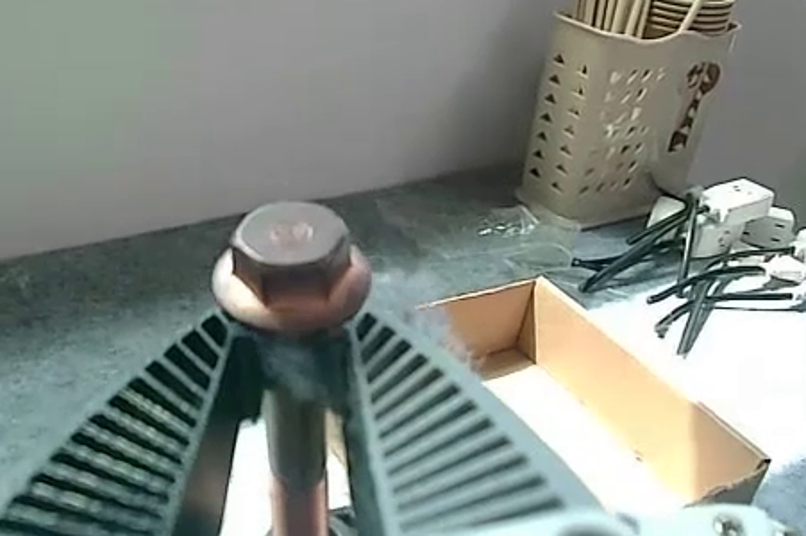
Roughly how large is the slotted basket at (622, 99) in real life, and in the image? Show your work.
True span ~ 14.9 cm
Edge pixels: (595, 224), (642, 38)
Span in the image = sqrt((642 - 595)**2 + (224 - 38)**2) = 192 px
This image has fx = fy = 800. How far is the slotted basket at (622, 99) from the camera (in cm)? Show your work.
Distance = focal length * true span / span in the image = 800 * 14.9 / 192 = 62.1 cm
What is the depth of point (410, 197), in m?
0.653
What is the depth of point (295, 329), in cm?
11.5
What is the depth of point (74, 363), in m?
0.435
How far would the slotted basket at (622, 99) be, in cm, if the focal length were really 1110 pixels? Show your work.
Distance = focal length * true span / span in the image = 1110 * 14.9 / 192 = 86.1 cm
